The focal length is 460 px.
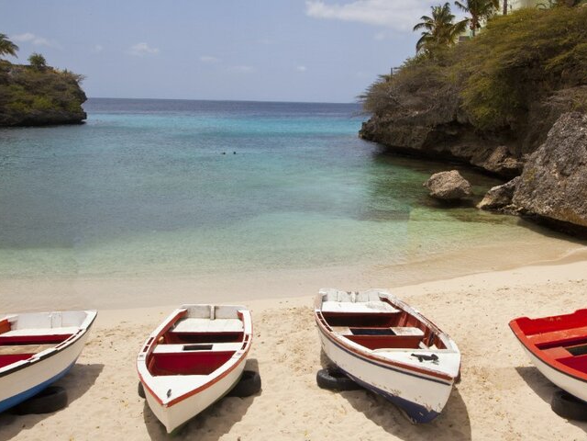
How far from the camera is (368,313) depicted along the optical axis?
25.2ft

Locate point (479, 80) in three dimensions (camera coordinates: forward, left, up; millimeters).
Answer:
(23830, -9590, 7217)

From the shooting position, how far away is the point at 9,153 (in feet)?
109

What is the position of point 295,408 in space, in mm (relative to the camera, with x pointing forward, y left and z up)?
(6285, -32, -2546)

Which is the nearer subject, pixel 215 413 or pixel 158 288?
pixel 215 413

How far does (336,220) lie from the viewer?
55.6 feet

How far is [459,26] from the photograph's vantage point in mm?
39263

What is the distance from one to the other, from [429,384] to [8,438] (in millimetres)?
5173

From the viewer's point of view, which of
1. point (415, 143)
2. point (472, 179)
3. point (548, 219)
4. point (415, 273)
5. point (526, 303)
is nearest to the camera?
point (526, 303)

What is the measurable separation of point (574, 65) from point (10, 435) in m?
22.2

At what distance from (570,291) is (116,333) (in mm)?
9227

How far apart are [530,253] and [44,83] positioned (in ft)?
226

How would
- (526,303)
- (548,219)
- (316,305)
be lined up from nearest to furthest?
1. (316,305)
2. (526,303)
3. (548,219)

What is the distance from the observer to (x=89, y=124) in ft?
218

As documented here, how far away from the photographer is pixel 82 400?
6548mm

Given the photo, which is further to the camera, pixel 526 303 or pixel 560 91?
pixel 560 91

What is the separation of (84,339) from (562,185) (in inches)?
555

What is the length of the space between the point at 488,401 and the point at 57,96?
227 feet

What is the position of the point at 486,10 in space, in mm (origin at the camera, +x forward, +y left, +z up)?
(36348, -15206, 16498)

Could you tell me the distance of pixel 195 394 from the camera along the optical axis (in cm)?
544

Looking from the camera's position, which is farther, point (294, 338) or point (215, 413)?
point (294, 338)

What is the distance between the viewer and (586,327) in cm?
708

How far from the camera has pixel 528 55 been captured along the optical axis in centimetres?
2046
